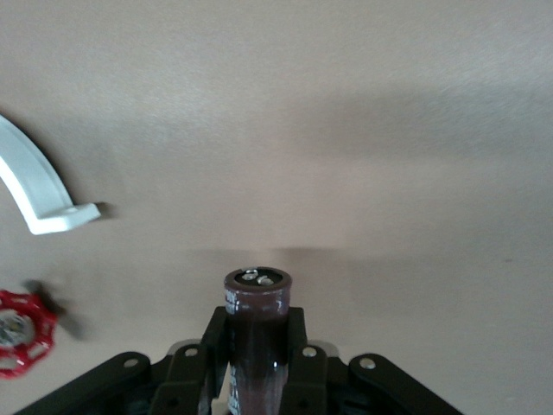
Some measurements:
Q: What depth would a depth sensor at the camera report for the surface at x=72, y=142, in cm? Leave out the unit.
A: 18.4
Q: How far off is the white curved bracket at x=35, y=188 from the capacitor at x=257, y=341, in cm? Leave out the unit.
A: 14.2
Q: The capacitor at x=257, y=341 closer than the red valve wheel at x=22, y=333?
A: yes
